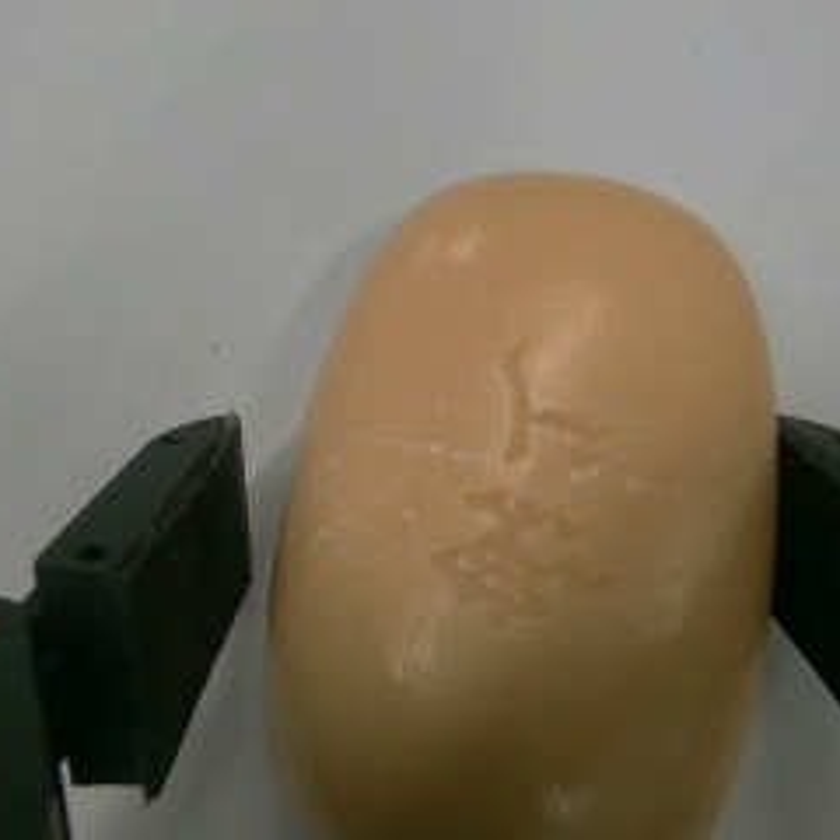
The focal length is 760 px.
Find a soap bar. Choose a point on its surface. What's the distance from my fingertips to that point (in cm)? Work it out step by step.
Where the fingertips would meet: pixel (481, 470), depth ≈ 11.4 cm
Soap bar: pixel (523, 575), depth ≈ 6.9 cm
Ahead = object depth - fingertip depth = 6.9 - 11.4 = -4.5 cm
Right of the fingertips ≈ 0.0 cm
Down from the fingertips ≈ 0.7 cm
Total distance = sqrt(ahead^2 + right^2 + down^2) = sqrt((-4.5)^2 + 0.0^2 + 0.7^2) = 4.6 cm
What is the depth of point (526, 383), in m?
0.074
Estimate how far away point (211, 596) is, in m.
0.081
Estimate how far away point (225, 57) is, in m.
0.134
